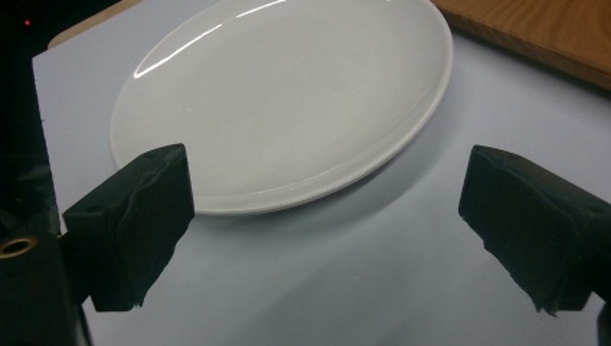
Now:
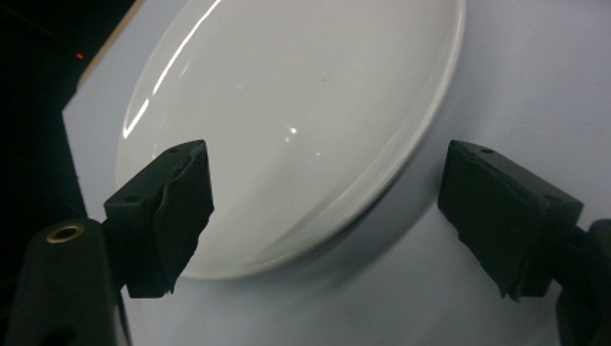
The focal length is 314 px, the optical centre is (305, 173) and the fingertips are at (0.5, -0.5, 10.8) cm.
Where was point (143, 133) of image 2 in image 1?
[137, 104]
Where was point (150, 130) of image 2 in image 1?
[146, 103]
